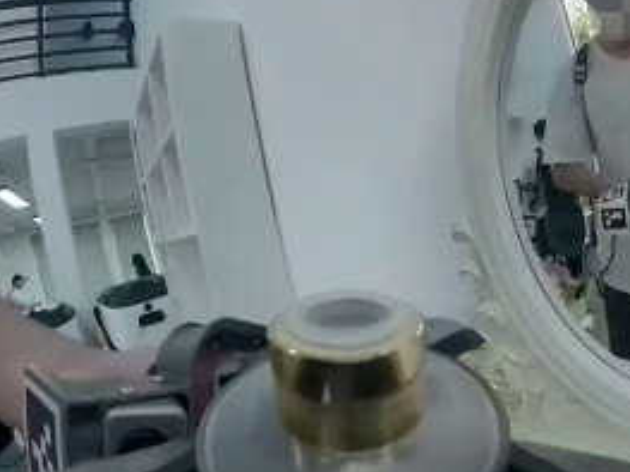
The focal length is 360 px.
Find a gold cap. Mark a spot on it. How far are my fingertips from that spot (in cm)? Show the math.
Where the fingertips would meet: pixel (337, 440), depth ≈ 10.7 cm
Gold cap: pixel (348, 372), depth ≈ 5.7 cm
Forward = object depth − fingertip depth = 5.7 − 10.7 = -5.0 cm
Right of the fingertips ≈ 0.5 cm
Down from the fingertips ≈ -3.6 cm
Distance = √(forward² + right² + down²) = √((-5.0)² + 0.5² + (-3.6)²) = 6.2 cm
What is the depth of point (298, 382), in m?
0.06
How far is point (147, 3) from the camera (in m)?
1.90
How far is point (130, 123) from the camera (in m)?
2.52
